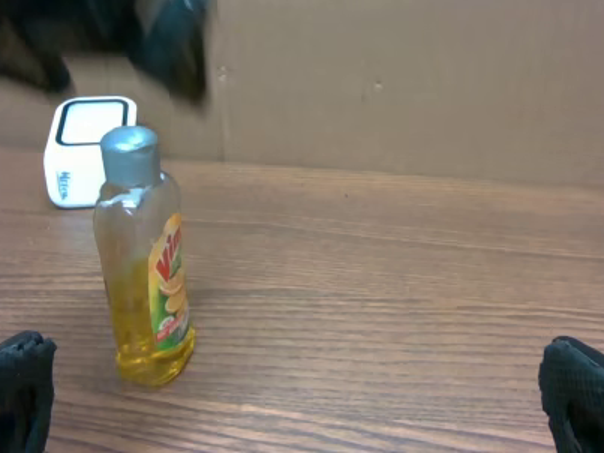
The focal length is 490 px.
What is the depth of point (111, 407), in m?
0.30
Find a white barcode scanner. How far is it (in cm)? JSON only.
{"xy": [89, 116], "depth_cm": 54.7}
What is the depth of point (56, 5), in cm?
20.7
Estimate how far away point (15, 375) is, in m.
0.08
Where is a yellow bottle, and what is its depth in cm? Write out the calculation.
Location: (138, 204)
Endpoints: (100, 260), (179, 251)
Span in pixels = sqrt((179 - 100)^2 + (260 - 251)^2) = 80 px
Actual span ≈ 4.6 cm
Depth = focal length * actual span / span in pixels = 490 * 4.6 / 80 = 28.2 cm
